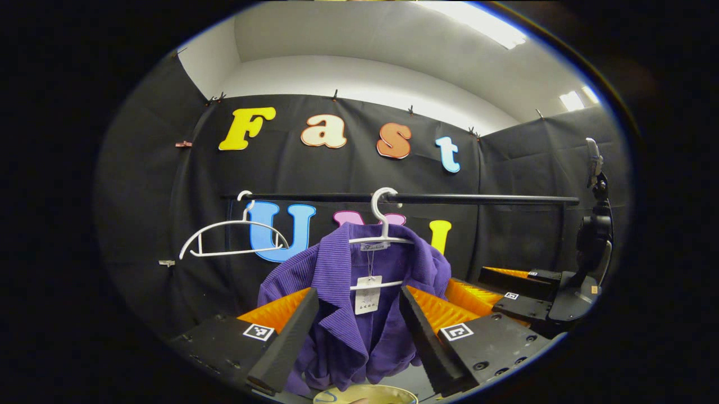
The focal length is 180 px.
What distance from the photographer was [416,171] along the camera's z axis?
906 mm

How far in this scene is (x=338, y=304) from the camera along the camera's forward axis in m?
0.202

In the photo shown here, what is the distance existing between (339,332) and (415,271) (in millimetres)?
176

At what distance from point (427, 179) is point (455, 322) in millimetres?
918

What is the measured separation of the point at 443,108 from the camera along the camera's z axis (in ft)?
4.211

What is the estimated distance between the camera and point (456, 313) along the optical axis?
86 millimetres

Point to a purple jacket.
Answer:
[359,314]

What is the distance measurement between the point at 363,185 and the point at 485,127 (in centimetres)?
146.6

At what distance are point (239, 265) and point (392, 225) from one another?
80.6cm

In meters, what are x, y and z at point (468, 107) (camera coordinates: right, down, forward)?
(1.080, -1.108, 1.275)

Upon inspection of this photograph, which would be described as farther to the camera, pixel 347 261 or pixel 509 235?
pixel 509 235

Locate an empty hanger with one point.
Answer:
(230, 247)

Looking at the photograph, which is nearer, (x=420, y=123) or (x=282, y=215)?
(x=282, y=215)

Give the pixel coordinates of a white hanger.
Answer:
(383, 235)

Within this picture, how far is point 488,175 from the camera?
946 millimetres

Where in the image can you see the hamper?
[365,394]

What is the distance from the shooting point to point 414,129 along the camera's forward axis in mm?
958

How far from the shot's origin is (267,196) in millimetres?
395

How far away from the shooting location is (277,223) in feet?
2.439

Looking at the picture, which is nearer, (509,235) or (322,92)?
(509,235)

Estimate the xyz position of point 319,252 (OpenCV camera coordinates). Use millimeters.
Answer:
(-53, 72, 232)

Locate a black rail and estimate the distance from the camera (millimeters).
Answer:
(477, 198), 239 millimeters
